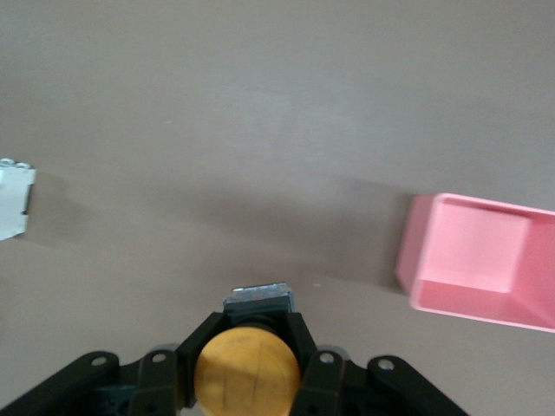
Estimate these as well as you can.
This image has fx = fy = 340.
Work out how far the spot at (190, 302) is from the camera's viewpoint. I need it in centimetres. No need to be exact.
38

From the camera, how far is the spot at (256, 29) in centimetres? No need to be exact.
34

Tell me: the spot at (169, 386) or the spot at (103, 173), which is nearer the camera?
spot at (169, 386)

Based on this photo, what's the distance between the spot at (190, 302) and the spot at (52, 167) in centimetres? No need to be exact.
21

